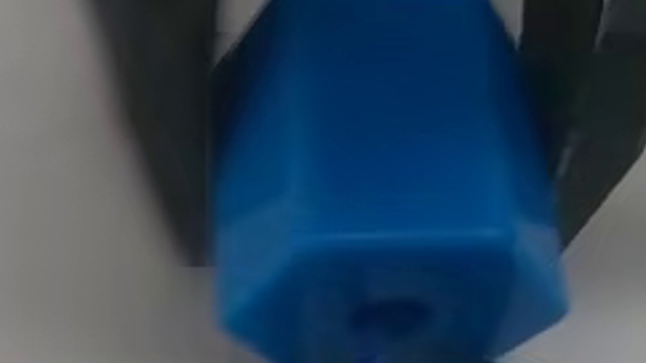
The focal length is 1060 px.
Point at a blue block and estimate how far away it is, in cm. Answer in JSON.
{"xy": [383, 201], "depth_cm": 8.3}
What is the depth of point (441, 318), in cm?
8.9
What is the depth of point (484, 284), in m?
0.09
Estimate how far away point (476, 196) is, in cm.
8.2
